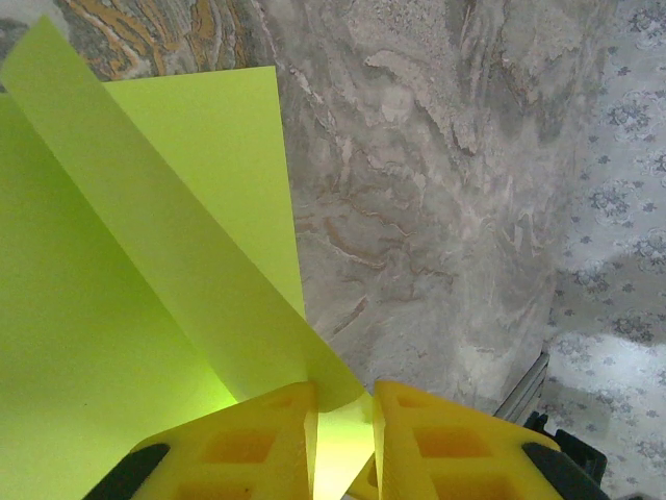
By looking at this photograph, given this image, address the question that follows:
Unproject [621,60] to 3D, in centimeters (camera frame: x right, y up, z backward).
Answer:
(37.6, 25.1, -53.5)

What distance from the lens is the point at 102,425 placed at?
104 mm

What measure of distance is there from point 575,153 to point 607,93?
0.529 feet

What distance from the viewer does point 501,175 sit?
289mm

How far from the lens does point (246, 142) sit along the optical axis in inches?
4.64

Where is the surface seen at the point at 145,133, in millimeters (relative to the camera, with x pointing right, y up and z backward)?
(-45, 27, -95)

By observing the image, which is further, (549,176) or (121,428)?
(549,176)

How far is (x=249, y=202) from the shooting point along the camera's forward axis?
0.124 meters

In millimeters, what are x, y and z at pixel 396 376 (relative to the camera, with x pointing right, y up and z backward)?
(33, -71, -231)

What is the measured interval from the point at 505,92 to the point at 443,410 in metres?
0.245

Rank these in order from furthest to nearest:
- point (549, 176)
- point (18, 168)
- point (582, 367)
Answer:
1. point (582, 367)
2. point (549, 176)
3. point (18, 168)

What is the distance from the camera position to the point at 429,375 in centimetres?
26.7

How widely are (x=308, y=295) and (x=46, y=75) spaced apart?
0.104m

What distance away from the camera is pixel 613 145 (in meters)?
0.556

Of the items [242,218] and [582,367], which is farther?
[582,367]

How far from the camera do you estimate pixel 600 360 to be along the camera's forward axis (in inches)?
23.83

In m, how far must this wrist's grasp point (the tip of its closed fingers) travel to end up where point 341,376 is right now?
0.010

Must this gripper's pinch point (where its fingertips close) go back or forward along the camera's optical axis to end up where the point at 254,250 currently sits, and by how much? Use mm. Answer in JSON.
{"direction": "forward", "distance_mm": 37}

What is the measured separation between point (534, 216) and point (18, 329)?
1.300 ft

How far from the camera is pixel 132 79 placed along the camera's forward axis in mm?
90

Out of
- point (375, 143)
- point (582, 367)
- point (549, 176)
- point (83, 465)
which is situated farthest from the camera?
point (582, 367)

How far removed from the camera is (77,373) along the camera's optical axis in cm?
9.6

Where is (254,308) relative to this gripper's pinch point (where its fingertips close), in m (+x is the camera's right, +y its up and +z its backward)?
(-0.019, 0.023, 0.008)

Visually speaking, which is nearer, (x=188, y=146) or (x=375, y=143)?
(x=188, y=146)

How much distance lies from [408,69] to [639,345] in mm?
600

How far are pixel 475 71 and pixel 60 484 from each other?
0.798 ft

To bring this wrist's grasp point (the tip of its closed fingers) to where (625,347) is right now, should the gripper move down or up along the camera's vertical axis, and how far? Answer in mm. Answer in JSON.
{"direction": "down", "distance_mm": 104}
